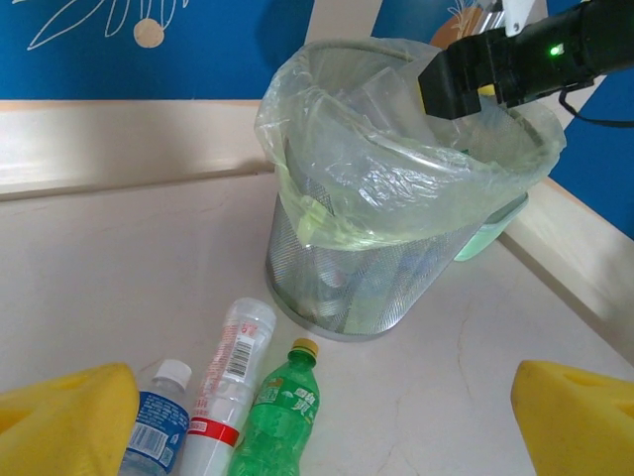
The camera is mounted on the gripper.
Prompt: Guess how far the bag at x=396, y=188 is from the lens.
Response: From where the picture was taken, the bag at x=396, y=188 is about 29.6 cm away.

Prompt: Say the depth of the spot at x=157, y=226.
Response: The spot at x=157, y=226 sits 54.6 cm from the camera.

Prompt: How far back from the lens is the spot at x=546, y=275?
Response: Along the camera's viewing axis, the spot at x=546, y=275 is 74.1 cm out.

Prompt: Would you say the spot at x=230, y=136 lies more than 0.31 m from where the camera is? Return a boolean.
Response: true

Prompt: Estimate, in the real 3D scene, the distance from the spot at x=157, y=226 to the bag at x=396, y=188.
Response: The distance from the spot at x=157, y=226 to the bag at x=396, y=188 is 38.0 cm.

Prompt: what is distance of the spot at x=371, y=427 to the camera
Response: In camera coordinates, the spot at x=371, y=427 has a depth of 42.1 cm.

